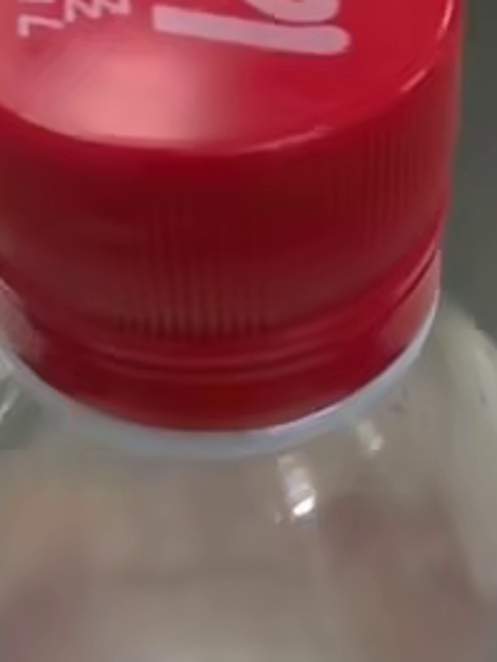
### how far away is the point at column 438, row 480 from the camera in this shot
around 0.082 metres

### Depth comparison between the point at column 483, row 156 and the point at column 216, row 473: which is farther?
the point at column 483, row 156

### From the camera's point of view, which is nearer: the point at column 201, row 188 or the point at column 373, row 500?
the point at column 201, row 188

### Quick one: depth of the point at column 53, row 413?
around 0.070 metres

### The point at column 438, row 480 and the point at column 61, row 350: distance?
around 0.036 metres

### Estimate, in the real 3D scene, the distance from the point at column 201, row 188 to the point at column 373, row 500.
around 0.037 metres

